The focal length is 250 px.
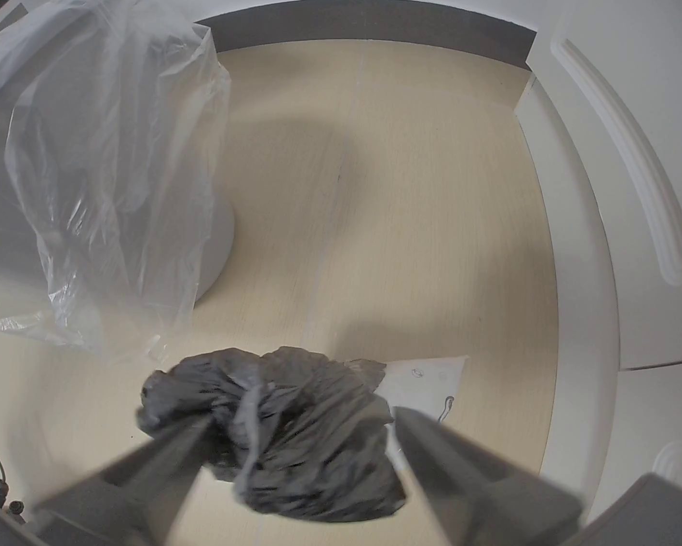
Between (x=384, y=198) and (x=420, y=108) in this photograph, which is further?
(x=420, y=108)

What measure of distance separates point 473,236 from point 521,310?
0.298 feet

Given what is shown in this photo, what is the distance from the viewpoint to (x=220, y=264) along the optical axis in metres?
0.238

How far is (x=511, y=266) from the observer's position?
9.57 inches

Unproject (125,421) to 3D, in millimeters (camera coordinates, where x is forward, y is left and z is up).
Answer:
(183, 233, -164)

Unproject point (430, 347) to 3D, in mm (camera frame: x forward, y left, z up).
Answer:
(217, -82, -66)

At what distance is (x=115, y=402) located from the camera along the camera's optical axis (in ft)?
0.622

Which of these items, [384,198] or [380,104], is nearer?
[384,198]

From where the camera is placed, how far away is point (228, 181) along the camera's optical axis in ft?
0.956

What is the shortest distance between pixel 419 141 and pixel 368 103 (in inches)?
4.04

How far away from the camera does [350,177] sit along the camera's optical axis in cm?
28.3

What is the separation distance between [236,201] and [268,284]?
4.64 inches

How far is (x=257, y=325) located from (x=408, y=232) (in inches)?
7.00

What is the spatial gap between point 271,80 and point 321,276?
0.385 m

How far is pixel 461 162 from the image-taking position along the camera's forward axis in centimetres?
29.0

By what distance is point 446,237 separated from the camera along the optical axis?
254 mm

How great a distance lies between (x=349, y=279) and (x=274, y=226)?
0.100 m

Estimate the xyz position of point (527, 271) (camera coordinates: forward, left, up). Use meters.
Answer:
(0.241, -0.203, 0.003)

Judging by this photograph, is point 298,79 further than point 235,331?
Yes

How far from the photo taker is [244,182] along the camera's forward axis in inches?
11.32

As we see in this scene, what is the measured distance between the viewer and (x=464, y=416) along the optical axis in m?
0.194
